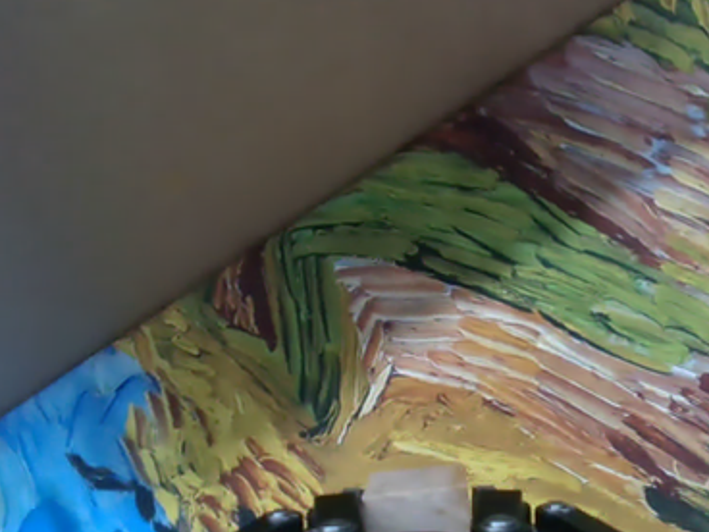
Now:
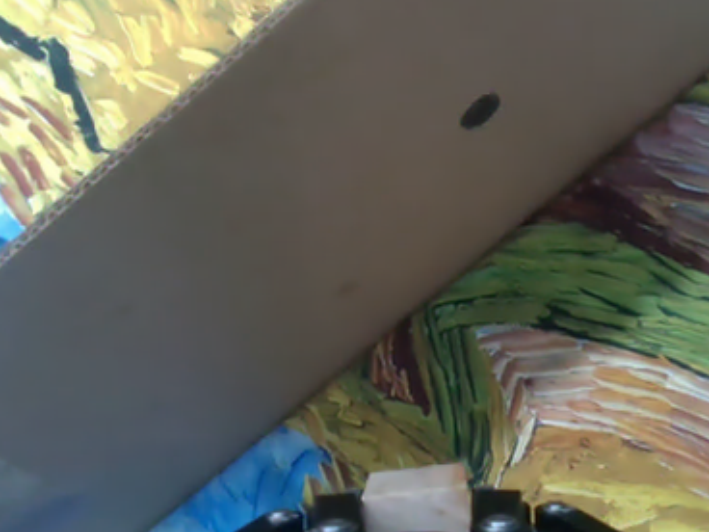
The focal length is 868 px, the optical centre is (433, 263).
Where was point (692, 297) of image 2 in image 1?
[574, 250]
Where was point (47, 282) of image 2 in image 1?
out of view
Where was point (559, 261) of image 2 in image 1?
[433, 193]
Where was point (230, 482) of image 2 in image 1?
[45, 404]
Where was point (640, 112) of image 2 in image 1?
[532, 36]
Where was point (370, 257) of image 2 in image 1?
[195, 141]
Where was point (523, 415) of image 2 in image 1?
[378, 361]
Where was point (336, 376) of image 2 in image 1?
[175, 299]
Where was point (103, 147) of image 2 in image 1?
out of view
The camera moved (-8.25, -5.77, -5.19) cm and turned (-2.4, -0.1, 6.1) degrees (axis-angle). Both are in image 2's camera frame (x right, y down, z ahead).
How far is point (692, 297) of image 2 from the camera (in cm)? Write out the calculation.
Same point in image 1: (574, 250)
Lens distortion: small
Without the rotation = (574, 250) rotated by (2.4, 0.1, -6.1) degrees = (572, 199)
Shift in x = 572 − 692 = -120 px
Pixels from centre = 572 − 433 = 139 px
Depth = (focal length × move right − pixels from centre × move ahead) ÷ shift = (868 × (-8.25) − 139 × (-5.19)) ÷ (-120) = (-7161 − (-721.41)) ÷ (-120) = -6439.59 ÷ (-120) = 53.7 cm
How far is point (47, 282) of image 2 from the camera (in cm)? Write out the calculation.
Same point in image 1: out of view, so can't triangulate
Estimated depth ≈ 31.3 cm
